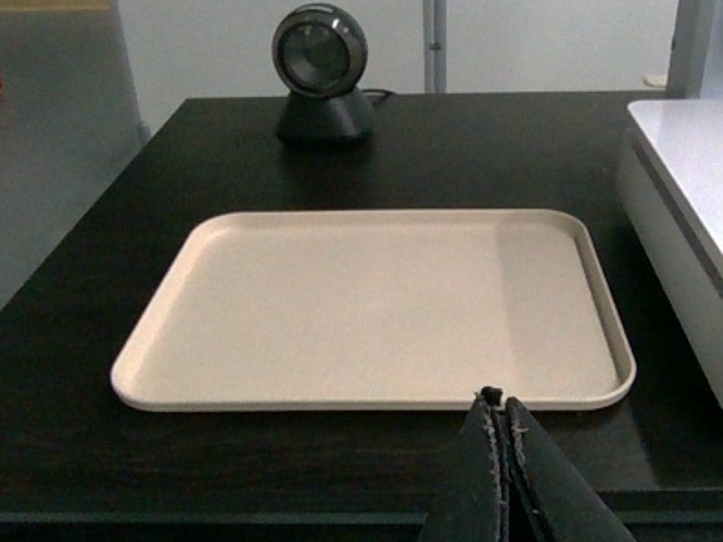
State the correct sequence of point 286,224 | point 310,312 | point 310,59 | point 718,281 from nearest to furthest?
point 718,281
point 310,312
point 286,224
point 310,59

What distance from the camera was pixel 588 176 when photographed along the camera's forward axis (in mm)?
639

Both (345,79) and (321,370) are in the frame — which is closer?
(321,370)

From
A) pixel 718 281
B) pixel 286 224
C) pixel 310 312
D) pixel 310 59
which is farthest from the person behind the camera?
pixel 310 59

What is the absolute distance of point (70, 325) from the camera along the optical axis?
20.23 inches

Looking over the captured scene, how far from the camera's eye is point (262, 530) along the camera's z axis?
38.3 centimetres

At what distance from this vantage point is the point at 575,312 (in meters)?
0.472

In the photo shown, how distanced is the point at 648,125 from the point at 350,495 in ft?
1.095

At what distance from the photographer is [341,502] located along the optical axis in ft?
1.215

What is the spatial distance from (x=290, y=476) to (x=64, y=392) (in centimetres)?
15.9

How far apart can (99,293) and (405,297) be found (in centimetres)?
21.9

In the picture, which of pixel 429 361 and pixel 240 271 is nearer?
pixel 429 361

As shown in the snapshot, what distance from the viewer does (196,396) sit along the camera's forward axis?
437 millimetres

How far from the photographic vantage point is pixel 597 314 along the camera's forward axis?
1.535ft

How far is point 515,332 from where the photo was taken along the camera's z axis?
46.1 cm

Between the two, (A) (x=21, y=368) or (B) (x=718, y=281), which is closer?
(B) (x=718, y=281)

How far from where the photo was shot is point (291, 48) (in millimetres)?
710

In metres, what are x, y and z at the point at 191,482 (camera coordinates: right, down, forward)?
(-0.085, 0.107, 0.386)

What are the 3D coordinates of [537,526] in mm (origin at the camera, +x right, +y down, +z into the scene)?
(18, 26, 75)

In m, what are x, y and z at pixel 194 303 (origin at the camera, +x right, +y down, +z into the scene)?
(-0.113, 0.022, 0.519)

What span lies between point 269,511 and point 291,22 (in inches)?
19.13

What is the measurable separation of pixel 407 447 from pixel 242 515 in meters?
0.090

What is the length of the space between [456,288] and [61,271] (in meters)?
0.298
